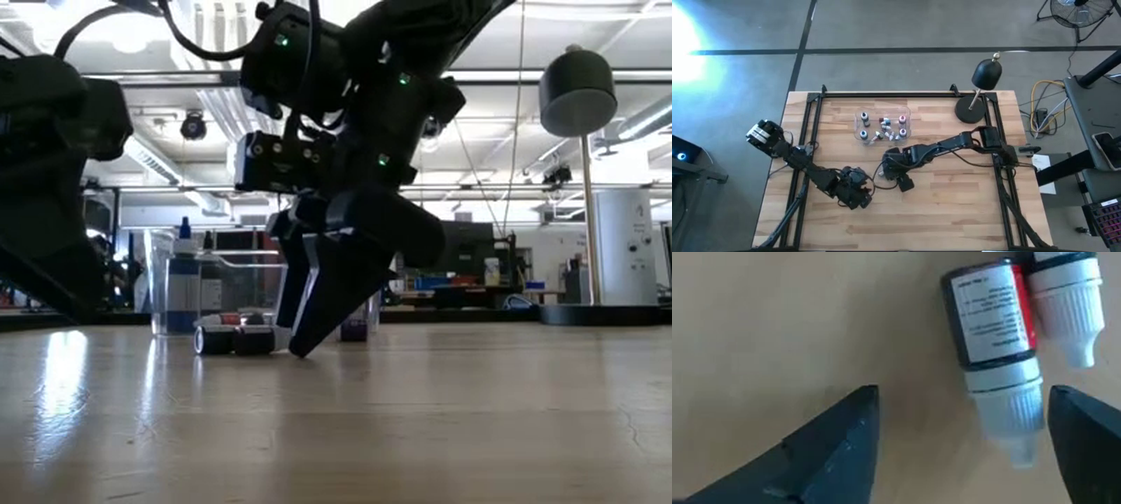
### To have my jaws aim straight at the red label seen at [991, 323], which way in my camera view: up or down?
up

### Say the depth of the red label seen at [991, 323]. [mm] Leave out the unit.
98

